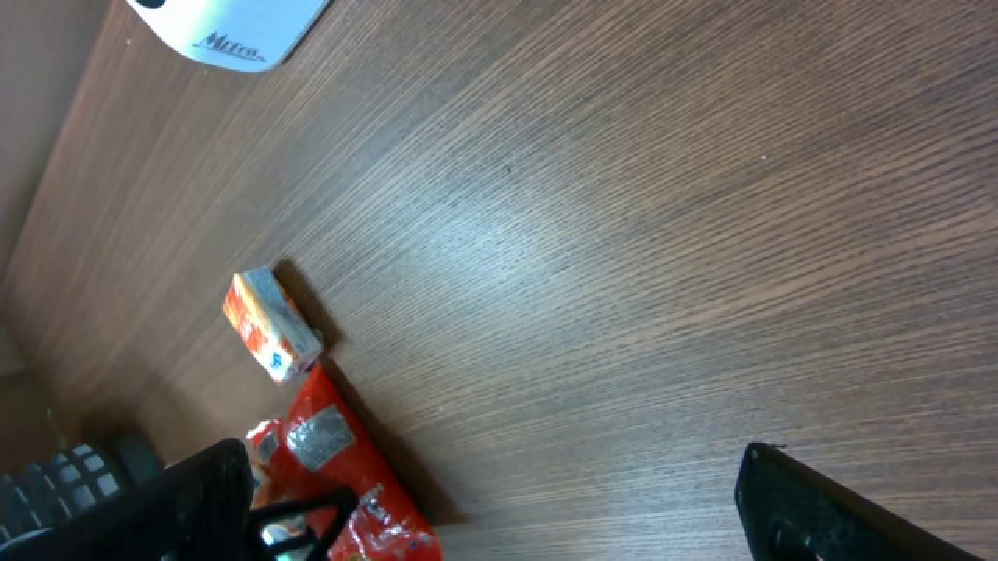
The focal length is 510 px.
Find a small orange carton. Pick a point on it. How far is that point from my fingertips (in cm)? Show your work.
Where the fingertips would meet: pixel (493, 464), depth ≈ 9.5 cm
Small orange carton: pixel (261, 312), depth ≈ 33.5 cm
Forward = object depth - fingertip depth = 33.5 - 9.5 = 24.0 cm
Right of the fingertips ≈ -15.5 cm
Down from the fingertips ≈ -1.3 cm
Straight-line distance = sqrt(forward^2 + right^2 + down^2) = sqrt(24.0^2 + (-15.5)^2 + (-1.3)^2) = 28.6 cm
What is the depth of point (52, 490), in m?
0.513
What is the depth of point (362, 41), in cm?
27.1
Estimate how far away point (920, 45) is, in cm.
16.0
